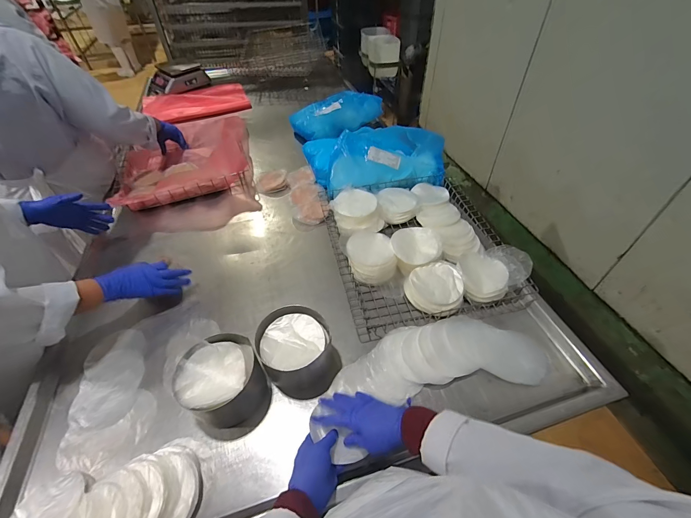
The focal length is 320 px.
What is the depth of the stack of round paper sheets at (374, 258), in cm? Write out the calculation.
Opposite edges: (370, 231), (370, 285)
Actual span: about 14.3 cm
Apparent span = 285 - 231 = 54 px
Depth = focal length * actual span / apparent span = 320 * 14.3 / 54 = 84.7 cm
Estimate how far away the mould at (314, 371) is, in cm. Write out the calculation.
Opposite edges: (278, 308), (315, 397)
Actual span: about 19.7 cm
Apparent span = sqrt((315 - 278)^2 + (397 - 308)^2) = 96 px
Depth = focal length * actual span / apparent span = 320 * 19.7 / 96 = 65.7 cm
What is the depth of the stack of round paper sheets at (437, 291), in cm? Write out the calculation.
Opposite edges: (403, 289), (464, 289)
Actual span: about 14.9 cm
Apparent span = 464 - 403 = 61 px
Depth = focal length * actual span / apparent span = 320 * 14.9 / 61 = 78.2 cm
